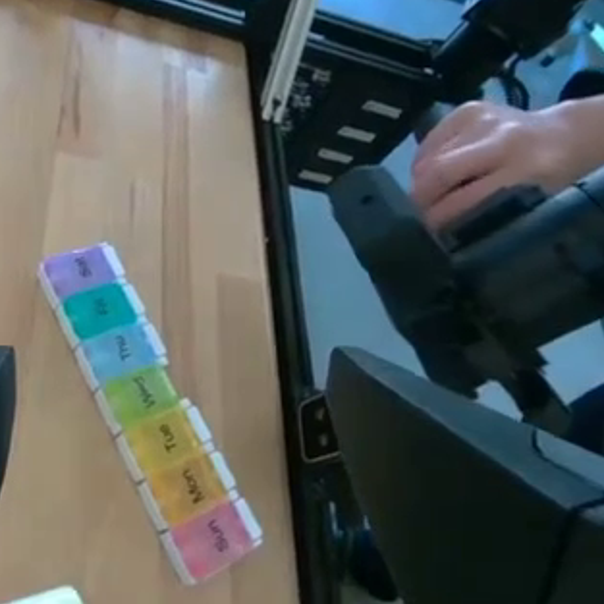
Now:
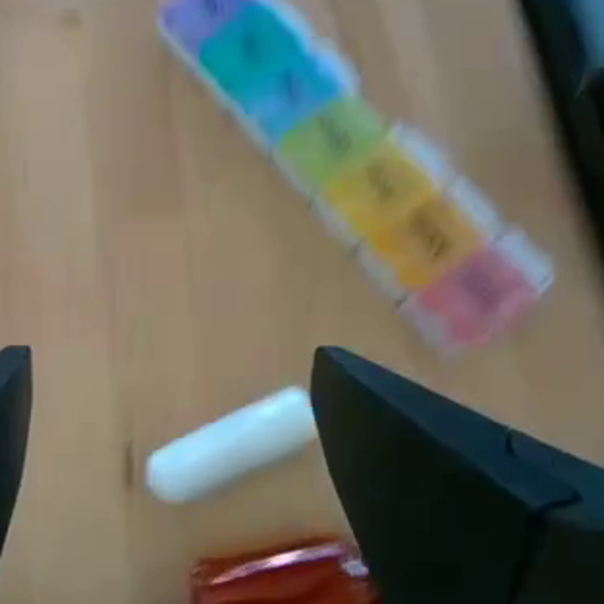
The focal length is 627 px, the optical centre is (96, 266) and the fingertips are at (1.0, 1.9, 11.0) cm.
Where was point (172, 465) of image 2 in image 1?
out of view
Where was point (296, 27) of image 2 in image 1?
[135, 308]
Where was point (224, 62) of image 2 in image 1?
[79, 313]
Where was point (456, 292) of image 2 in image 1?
[201, 533]
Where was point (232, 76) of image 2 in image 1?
[82, 324]
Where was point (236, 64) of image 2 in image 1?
[87, 317]
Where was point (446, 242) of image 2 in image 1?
[202, 493]
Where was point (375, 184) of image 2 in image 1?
[163, 437]
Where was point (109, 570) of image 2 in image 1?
out of view
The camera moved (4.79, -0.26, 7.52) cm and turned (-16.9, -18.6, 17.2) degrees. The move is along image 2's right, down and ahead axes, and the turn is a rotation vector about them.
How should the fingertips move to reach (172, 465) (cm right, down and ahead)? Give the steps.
Match in image 1: out of view, so can't triangulate
Depth ≈ 27.6 cm
Right of the camera = (x − centre x) × depth ÷ focal length = (172 − 96) × 27.6 ÷ 627 = 3.3 cm
Down from the camera = (y − centre y) × depth ÷ focal length = (465 − 266) × 27.6 ÷ 627 = 8.8 cm
Offset = (right, down, depth) − fingertips = (3.3, 8.8, 27.6) − (1.0, 1.9, 11.0) = (2.3, 6.9, 16.6) cm
Between the fingers? no
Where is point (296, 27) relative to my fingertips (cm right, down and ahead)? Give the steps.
Match in image 1: (135, 308)
Lens distortion: small
Without the rotation = (135, 308) rotated by (16.9, 18.6, -17.2) degrees = (336, 69)
Parallax in y = 69 − 27 = 42 px
Pixels from centre = 69 − 266 = -197 px
Depth = (focal length × move down − pixels from centre × move ahead) ÷ parallax = (627 × (-0.26) − (-197) × 7.52) ÷ 42 = (-163.02 − (-1481.44)) ÷ 42 = 1318.42 ÷ 42 = 31.4 cm
Right of the camera ≈ 10.1 cm
Down from the camera ≈ -12.1 cm
Offset = (right, down, depth) − fingertips = (10.1, -12.1, 31.4) − (1.0, 1.9, 11.0) = (9.1, -14.0, 20.4) cm
Between the fingers? no
